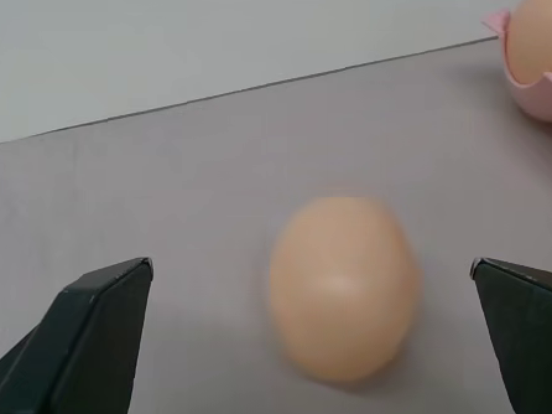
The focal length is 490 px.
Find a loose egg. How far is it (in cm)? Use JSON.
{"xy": [344, 286], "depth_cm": 11.6}
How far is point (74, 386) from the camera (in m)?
0.063
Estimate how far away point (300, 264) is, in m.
0.118
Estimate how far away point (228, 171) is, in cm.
17.6
